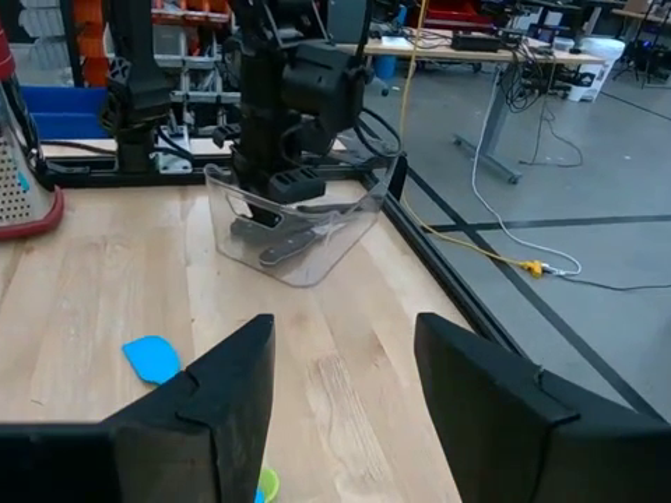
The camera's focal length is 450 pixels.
Between pixel <297, 146> and pixel <83, 77>, what's closest to the camera?

Pixel <297, 146>

What's the straight distance from pixel <162, 88> over to the pale wooden table near <34, 322>? Round it.

Approximately 36 centimetres

I want to know how far pixel <178, 214> is from the camera. Round it.

Approximately 63 centimetres

I need to know which of the pale wooden table near <34, 322> and pixel <162, 88> is farther from the camera.

Pixel <162, 88>

What's the distance to pixel <666, 214> from the camera position? Round it.

Approximately 305 centimetres

